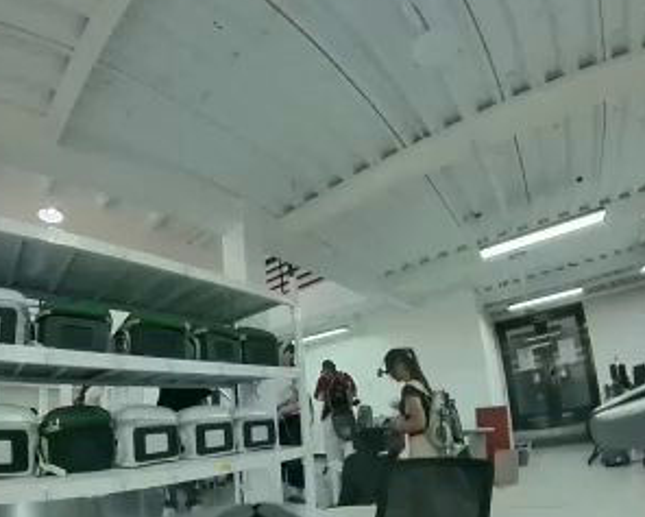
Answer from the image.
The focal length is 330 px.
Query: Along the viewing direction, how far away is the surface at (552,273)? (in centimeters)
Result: Around 504.5 centimeters.
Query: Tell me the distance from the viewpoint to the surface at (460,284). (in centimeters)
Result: Around 500.1 centimeters.
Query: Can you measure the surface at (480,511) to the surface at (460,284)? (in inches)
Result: Around 172.4 inches.
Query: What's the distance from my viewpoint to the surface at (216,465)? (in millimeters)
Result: Around 1055 millimeters.
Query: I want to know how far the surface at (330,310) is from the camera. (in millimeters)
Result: Around 4868 millimeters.
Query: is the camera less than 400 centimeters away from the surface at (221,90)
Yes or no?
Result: Yes.
